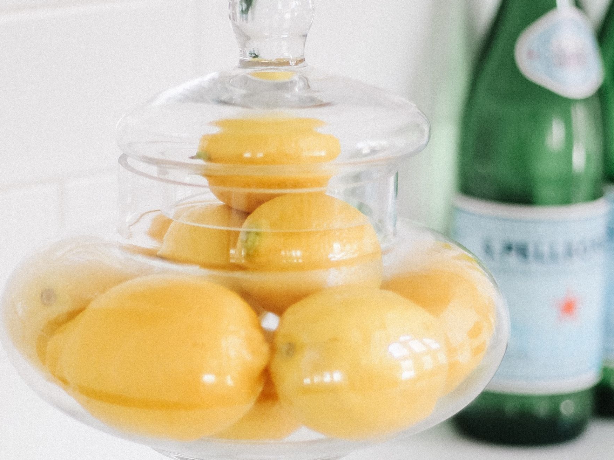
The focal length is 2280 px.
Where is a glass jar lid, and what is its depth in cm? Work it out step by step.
Pixel: (273, 103)
Edge pixels: (126, 114), (426, 118)
Size in pixels = √((426 − 126)² + (118 − 114)²) = 300 px
True size ≈ 11.7 cm
Distance = focal length × true size / size in pixels = 2280 × 11.7 / 300 = 88.9 cm
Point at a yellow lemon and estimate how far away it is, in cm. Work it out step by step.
Pixel: (163, 356)
Edge pixels: (47, 356), (266, 358)
Size in pixels = √((266 − 47)² + (358 − 356)²) = 219 px
True size ≈ 8.1 cm
Distance = focal length × true size / size in pixels = 2280 × 8.1 / 219 = 84.3 cm
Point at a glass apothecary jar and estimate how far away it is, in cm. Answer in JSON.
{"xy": [260, 333], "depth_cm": 84.2}
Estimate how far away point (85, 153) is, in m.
1.087
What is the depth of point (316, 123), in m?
0.881
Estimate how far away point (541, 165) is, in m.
1.230
